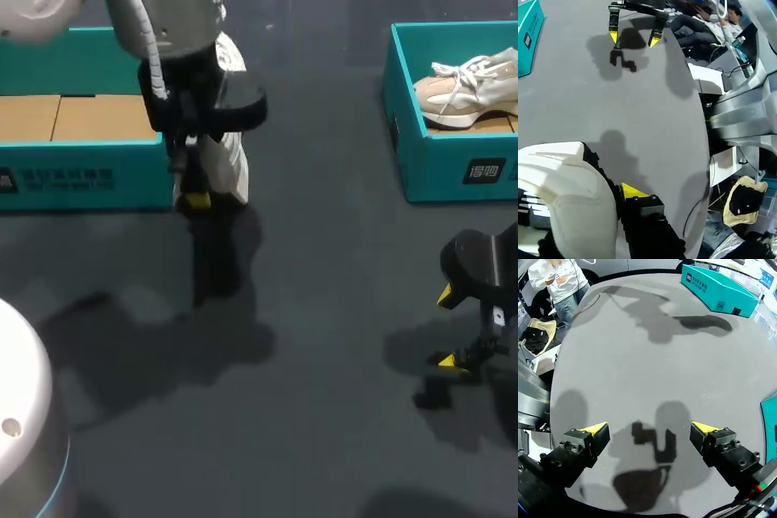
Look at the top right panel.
nearer to lens (the point at (689,98) / the point at (637,109)) = point at (637,109)
the point at (604,59) vs the point at (715,67) nearer = point at (604,59)
camera depth of the point at (625,34) (cm) = 43
the point at (659,110) depth (from camera) (cm) = 42
camera depth of the point at (563,73) (cm) = 33
the point at (689,98) / the point at (715,67) distance (cm) = 90
